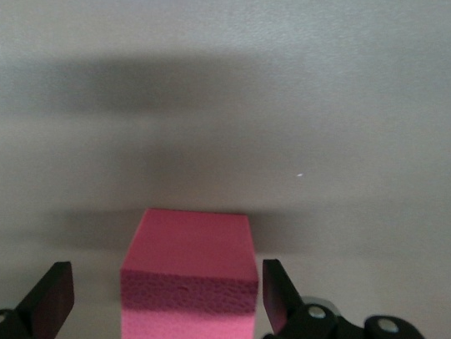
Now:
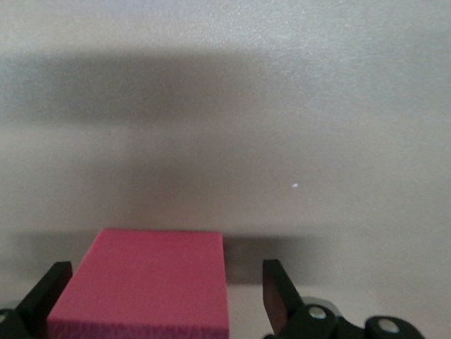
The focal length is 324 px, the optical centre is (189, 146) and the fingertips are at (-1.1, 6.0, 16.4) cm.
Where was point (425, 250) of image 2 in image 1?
[417, 227]
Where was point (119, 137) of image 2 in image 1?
[143, 128]
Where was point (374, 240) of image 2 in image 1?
[372, 218]
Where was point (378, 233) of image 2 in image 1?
[375, 212]
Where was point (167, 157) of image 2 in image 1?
[186, 145]
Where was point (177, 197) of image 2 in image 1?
[196, 179]
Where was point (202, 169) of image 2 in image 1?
[217, 156]
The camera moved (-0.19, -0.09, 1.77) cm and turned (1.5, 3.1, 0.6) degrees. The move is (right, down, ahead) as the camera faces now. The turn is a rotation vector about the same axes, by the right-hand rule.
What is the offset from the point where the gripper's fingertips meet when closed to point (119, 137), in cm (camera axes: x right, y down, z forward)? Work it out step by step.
In image 1: (143, 128)
Lens distortion: small
Corrected for the turn = (143, 128) rotated by (-1.5, -3.1, -0.6) degrees = (125, 137)
Parallax in x = 125 - 119 = 6 px, too small to triangulate
Depth by eye: about 14.5 cm
Right of the camera = (x - centre x) * depth / focal length = (119 - 189) * 14.5 / 324 = -3.1 cm
Down from the camera = (y - centre y) * depth / focal length = (137 - 146) * 14.5 / 324 = -0.4 cm
From the fingertips = (right, down, depth) - fingertips = (-3.1, -0.4, 14.5) - (-1.1, 6.0, 16.4) = (-2.0, -6.4, -1.9) cm
If I closed now, would that point be between the fingertips? no
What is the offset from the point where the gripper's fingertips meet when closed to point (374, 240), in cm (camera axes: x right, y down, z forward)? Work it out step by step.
In image 1: (372, 218)
Lens distortion: small
Corrected for the turn = (372, 218) rotated by (-1.5, -3.1, -0.6) degrees = (351, 223)
Parallax in x = 351 - 374 = -23 px
Pixels from centre = 351 - 189 = 162 px
Depth = (focal length * move right - pixels from centre * move ahead) / parallax = (324 * (-0.19) - 162 * 1.77) / (-23) = (-61.56 - 286.74) / (-23) = -348.3 / (-23) = 15.1 cm
Right of the camera = (x - centre x) * depth / focal length = (374 - 189) * 15.1 / 324 = 8.6 cm
Down from the camera = (y - centre y) * depth / focal length = (240 - 146) * 15.1 / 324 = 4.4 cm
From the fingertips = (right, down, depth) - fingertips = (8.6, 4.4, 15.1) - (-1.1, 6.0, 16.4) = (9.7, -1.6, -1.3) cm
If I closed now, would that point be between the fingertips? no
